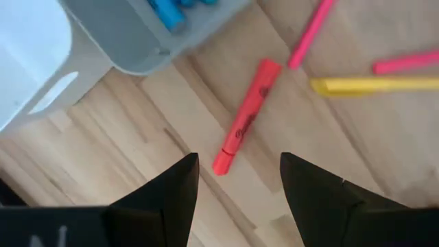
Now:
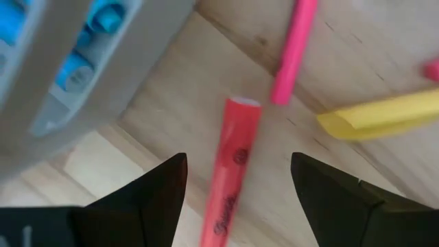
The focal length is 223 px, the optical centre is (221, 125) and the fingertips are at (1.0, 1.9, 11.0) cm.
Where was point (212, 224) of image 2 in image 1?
[235, 130]
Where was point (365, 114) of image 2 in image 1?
[337, 84]
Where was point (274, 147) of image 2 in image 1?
[281, 94]
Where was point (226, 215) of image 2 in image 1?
[246, 126]
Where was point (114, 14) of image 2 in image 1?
out of view
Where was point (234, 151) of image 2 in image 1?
[261, 88]
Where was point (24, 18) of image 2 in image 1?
out of view
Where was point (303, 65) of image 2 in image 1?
[310, 49]
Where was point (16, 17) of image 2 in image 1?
out of view
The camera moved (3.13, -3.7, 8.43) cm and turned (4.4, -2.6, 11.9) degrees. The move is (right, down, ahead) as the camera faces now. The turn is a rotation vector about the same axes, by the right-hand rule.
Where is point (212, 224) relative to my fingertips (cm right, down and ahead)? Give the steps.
In image 1: (235, 130)
Lens distortion: small
With the camera's turn undone = (235, 130) rotated by (-4.4, 2.6, -11.9) degrees = (248, 143)
Shift in y = 143 - 224 = -81 px
Pixels from centre = 143 - 125 = 18 px
Depth = (focal length · move down - pixels from centre · move ahead) / shift = (223 · (-3.7) - 18 · 8.43) / (-81) = (-825.1 - 151.74) / (-81) = -976.84 / (-81) = 12.1 cm
Right of the camera = (x - centre x) · depth / focal length = (212 - 221) · 12.1 / 223 = -0.5 cm
Down from the camera = (y - centre y) · depth / focal length = (224 - 125) · 12.1 / 223 = 5.4 cm
From the fingertips = (right, down, depth) - fingertips = (-0.5, 5.4, 12.1) - (1.0, 1.9, 11.0) = (-1.5, 3.5, 1.1) cm
If I closed now, would that point be between the fingertips? no
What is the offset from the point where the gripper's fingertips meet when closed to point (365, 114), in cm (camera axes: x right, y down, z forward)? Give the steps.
In image 1: (337, 84)
Lens distortion: small
With the camera's turn undone = (337, 84) rotated by (-4.4, 2.6, -11.9) degrees = (339, 76)
Shift in y = 76 - 114 = -38 px
Pixels from centre = 76 - 125 = -49 px
Depth = (focal length · move down - pixels from centre · move ahead) / shift = (223 · (-3.7) - (-49) · 8.43) / (-38) = (-825.1 - (-413.07)) / (-38) = -412.03 / (-38) = 10.8 cm
Right of the camera = (x - centre x) · depth / focal length = (365 - 221) · 10.8 / 223 = 7.0 cm
Down from the camera = (y - centre y) · depth / focal length = (114 - 125) · 10.8 / 223 = -0.5 cm
From the fingertips = (right, down, depth) - fingertips = (7.0, -0.5, 10.8) - (1.0, 1.9, 11.0) = (6.0, -2.4, -0.2) cm
If I closed now, would that point be between the fingertips? no
